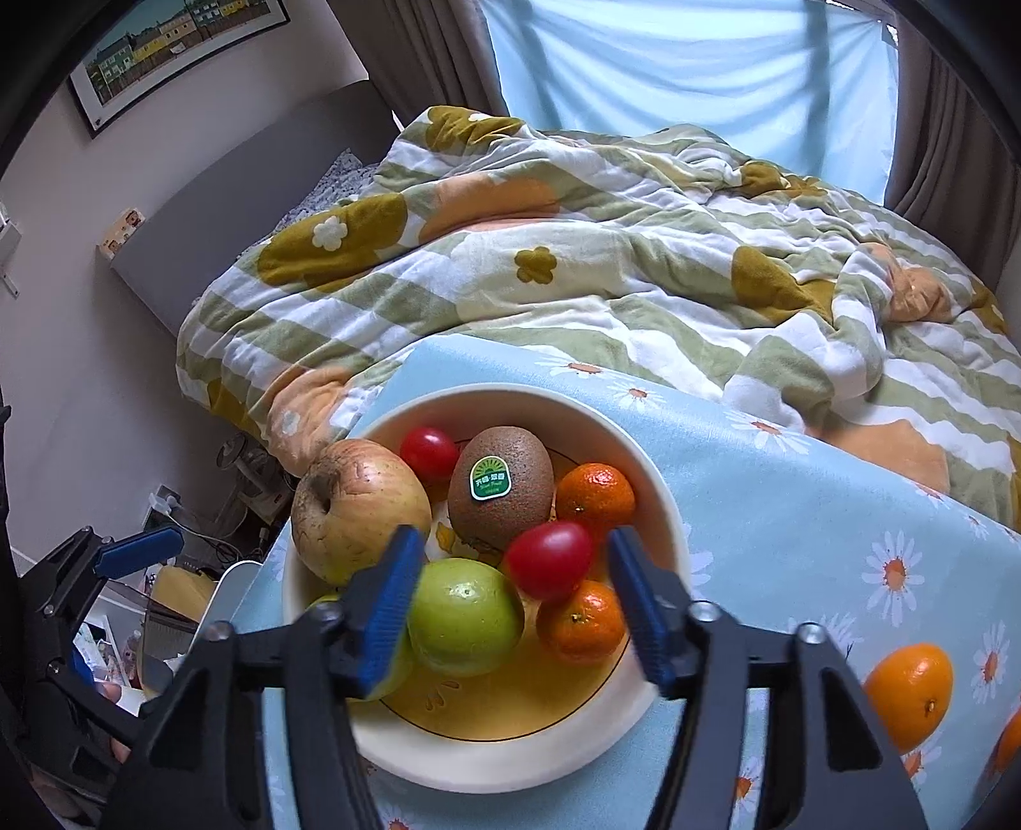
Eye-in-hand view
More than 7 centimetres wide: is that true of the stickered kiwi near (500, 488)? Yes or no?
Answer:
No.
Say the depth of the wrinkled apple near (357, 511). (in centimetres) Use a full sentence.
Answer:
The depth of the wrinkled apple near (357, 511) is 14.9 centimetres.
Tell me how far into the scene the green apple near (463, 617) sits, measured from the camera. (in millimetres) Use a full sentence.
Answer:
The green apple near (463, 617) has a depth from the camera of 131 millimetres.
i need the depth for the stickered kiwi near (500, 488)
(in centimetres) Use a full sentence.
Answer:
From the viewpoint of this photo, the stickered kiwi near (500, 488) is 16.6 centimetres away.
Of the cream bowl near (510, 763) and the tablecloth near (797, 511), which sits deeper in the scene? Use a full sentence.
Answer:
Looking at the cream bowl near (510, 763) and the tablecloth near (797, 511), the one further back is the tablecloth.
